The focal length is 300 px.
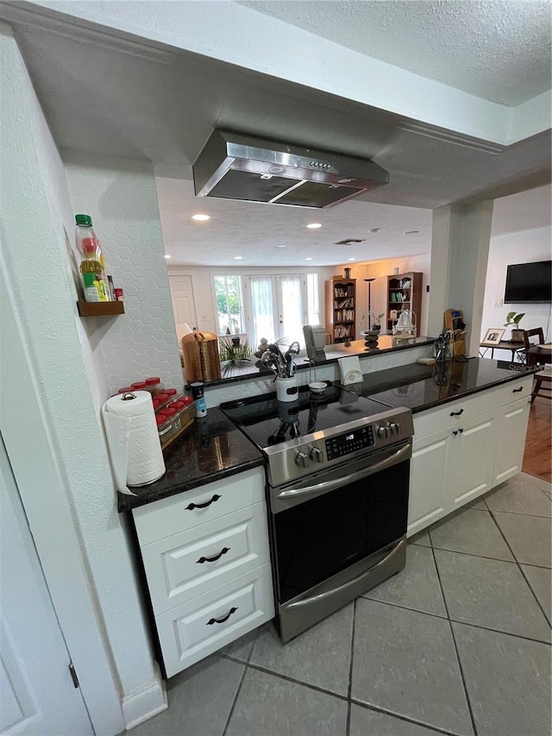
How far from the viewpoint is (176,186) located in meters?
1.94

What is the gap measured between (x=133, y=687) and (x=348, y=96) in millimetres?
2120

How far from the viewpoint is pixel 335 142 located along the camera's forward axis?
1.26 m

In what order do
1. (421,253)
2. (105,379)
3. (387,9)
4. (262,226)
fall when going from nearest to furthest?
(387,9), (105,379), (262,226), (421,253)

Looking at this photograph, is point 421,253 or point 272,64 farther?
point 421,253

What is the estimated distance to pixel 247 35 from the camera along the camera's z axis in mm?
806

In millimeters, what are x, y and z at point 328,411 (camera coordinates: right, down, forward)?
(257, 212, 1473)

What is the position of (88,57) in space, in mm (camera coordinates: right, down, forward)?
(-473, -783, 755)

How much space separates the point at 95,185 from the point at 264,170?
28.5 inches

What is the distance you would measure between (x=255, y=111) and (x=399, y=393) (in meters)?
1.42

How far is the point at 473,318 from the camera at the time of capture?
2428mm

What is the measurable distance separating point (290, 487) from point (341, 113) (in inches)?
53.6

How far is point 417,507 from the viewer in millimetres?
1616

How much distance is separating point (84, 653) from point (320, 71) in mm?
1954

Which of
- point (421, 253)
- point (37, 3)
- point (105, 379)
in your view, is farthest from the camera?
point (421, 253)

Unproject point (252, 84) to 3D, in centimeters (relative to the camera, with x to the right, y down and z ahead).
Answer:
(-7, -83, 88)

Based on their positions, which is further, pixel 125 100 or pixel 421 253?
pixel 421 253

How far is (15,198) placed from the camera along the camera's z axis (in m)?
0.69

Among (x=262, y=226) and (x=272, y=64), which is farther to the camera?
(x=262, y=226)

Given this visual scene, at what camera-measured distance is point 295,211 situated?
8.61ft

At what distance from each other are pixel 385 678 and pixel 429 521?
770mm

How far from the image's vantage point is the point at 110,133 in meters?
1.08

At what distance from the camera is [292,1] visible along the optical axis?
2.57 ft
